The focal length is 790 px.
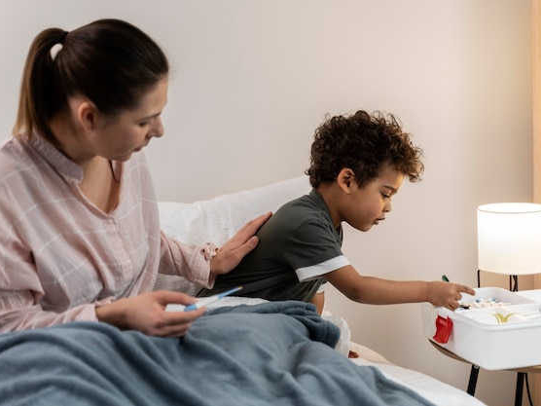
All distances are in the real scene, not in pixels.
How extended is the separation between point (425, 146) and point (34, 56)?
163 cm

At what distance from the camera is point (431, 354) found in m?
2.77

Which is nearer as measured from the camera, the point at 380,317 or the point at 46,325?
the point at 46,325

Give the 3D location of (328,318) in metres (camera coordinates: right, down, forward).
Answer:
(0.12, 0.25, 1.70)

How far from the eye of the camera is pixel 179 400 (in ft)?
3.68

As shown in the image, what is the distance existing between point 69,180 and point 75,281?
0.60 feet

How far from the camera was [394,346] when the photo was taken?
2.72 m

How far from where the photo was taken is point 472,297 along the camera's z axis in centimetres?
211

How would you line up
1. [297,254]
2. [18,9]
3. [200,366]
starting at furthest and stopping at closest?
[18,9] → [297,254] → [200,366]

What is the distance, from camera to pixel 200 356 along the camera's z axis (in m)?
1.26

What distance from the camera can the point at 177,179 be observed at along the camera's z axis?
2.41 m

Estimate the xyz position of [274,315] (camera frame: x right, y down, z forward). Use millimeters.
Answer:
(8, 209, 1469)

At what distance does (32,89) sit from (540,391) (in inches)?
80.3

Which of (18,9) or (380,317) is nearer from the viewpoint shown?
(18,9)

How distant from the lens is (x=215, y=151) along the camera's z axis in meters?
2.44

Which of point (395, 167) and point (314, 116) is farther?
point (314, 116)

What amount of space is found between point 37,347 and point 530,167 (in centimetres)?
210

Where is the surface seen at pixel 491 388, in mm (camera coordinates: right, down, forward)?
(802, 673, 2867)

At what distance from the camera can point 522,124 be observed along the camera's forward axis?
108 inches

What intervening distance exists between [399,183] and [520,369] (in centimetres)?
55

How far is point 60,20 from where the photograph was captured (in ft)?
7.48

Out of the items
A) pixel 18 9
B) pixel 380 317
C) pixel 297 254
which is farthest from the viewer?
pixel 380 317

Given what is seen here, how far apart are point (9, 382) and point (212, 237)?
1012mm
